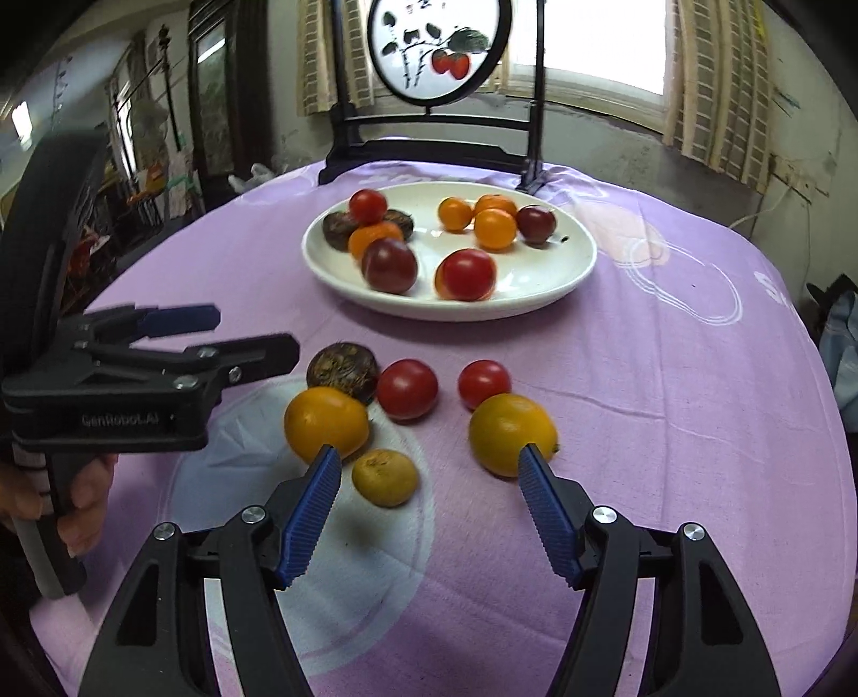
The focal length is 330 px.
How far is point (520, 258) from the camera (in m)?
0.277
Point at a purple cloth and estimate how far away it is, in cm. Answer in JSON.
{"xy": [677, 373], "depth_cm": 18.6}
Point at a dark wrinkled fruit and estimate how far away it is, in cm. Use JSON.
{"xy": [338, 226], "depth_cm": 26.8}
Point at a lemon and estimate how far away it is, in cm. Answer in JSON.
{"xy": [508, 422], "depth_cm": 13.8}
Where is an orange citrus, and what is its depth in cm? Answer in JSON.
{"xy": [493, 226], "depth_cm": 26.4}
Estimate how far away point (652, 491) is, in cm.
13.6
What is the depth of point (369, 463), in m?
0.133
